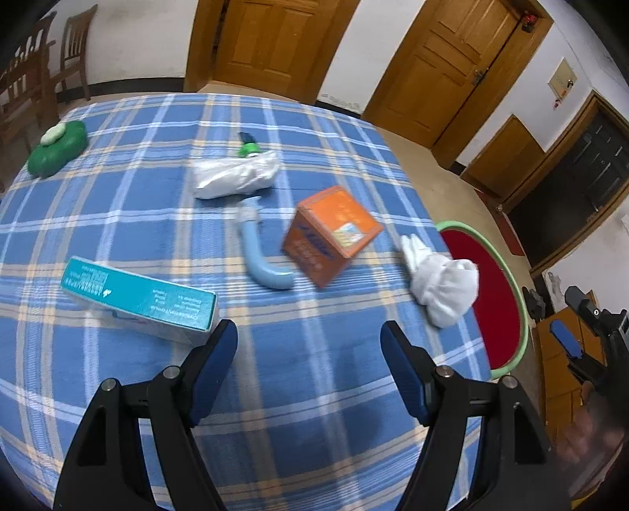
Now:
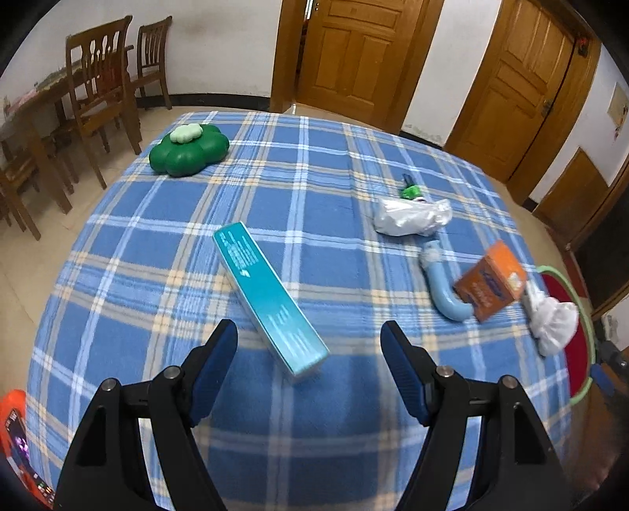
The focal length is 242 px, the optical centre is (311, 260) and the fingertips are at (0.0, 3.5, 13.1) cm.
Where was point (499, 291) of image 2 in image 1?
[324, 249]
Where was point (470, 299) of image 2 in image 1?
[299, 262]
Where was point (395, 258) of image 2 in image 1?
[209, 223]
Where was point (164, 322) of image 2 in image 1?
[24, 310]
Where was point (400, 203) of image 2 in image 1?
[217, 163]
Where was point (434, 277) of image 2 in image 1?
[245, 239]
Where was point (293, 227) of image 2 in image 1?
[115, 206]
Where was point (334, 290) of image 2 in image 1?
[135, 264]
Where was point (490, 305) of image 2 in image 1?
[321, 267]
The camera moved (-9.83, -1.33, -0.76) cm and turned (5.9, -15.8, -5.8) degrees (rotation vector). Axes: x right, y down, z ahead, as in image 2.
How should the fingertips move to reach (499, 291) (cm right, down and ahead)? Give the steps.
Same point in image 1: (324, 249)
Lens distortion: too large to triangulate
Depth by eye ≈ 14.4 cm
Right of the camera ≈ 14.4 cm
Down from the camera ≈ 2.4 cm
From the fingertips = (right, down, depth) - fingertips = (14.4, 2.4, 14.4) - (0.0, 3.5, 13.1) = (14.4, -1.1, 1.3) cm
Between the fingers? no
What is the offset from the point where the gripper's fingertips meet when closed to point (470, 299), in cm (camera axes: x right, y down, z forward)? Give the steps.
Same point in image 1: (299, 262)
Lens distortion: too large to triangulate
Depth by eye ≈ 17.3 cm
Right of the camera ≈ 13.6 cm
Down from the camera ≈ 3.4 cm
From the fingertips = (right, down, depth) - fingertips = (13.6, 3.4, 17.3) - (0.0, 3.5, 13.1) = (13.6, -0.1, 4.2) cm
Between the fingers? no
